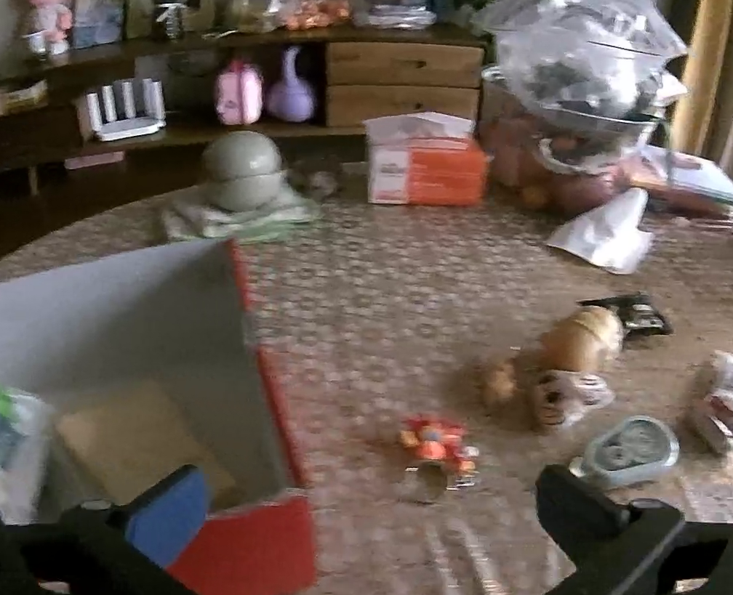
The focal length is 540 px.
Which has the larger depth value, the low wooden shelf seen at (401,73) or the pale blue round case seen at (630,450)? Reply in plain English. It's the low wooden shelf.
Tell me how far into the scene the small red toy seen at (437,443) sits, measured from the camera. In millimeters, please. Reply in plain English. Its depth is about 344 mm.
What's farther from the viewpoint: the table stand stacked grey bowls seen at (242,171) or the tan bottle seen at (586,334)? Reply in plain English. The table stand stacked grey bowls.
What distance is the orange tissue box seen at (426,163) from the camera at? In millimeters, please. Reply in plain English. Its depth is about 595 mm.
The white paper seen at (604,232): less than 300 mm from camera? no
What depth would a depth sensor at the camera report for the spot at (699,123)? In millimeters, please. Reply in plain English. Around 1521 mm.
What is the depth value of the white packet seen at (731,399)? In millimeters, please. Reply in plain English. It's about 355 mm away.
